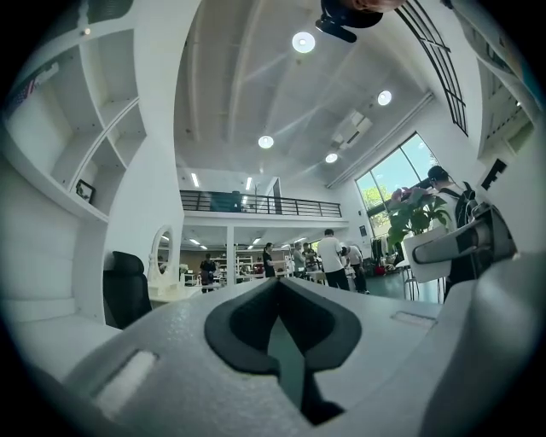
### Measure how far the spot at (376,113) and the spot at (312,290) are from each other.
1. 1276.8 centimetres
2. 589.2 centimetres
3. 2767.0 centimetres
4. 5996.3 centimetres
2

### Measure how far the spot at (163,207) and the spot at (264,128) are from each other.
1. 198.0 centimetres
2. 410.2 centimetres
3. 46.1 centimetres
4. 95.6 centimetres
2

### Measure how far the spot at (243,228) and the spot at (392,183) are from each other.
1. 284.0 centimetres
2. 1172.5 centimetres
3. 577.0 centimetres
3

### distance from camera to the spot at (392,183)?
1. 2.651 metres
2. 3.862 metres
2

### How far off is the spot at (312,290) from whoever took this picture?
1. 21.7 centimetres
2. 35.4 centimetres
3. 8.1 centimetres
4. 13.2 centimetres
3

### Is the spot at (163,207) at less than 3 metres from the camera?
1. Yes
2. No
1

